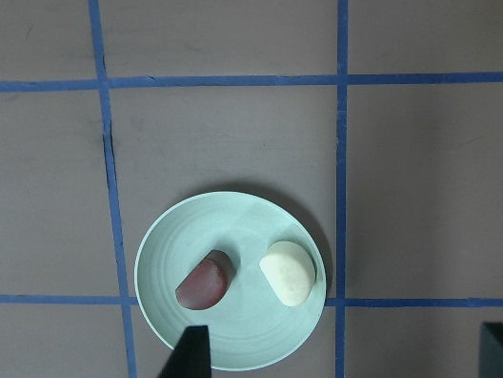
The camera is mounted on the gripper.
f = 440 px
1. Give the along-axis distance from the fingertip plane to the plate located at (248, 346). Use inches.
12.2 inches.
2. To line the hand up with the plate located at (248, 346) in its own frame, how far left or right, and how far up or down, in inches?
Left 3.1 inches and down 6.5 inches.
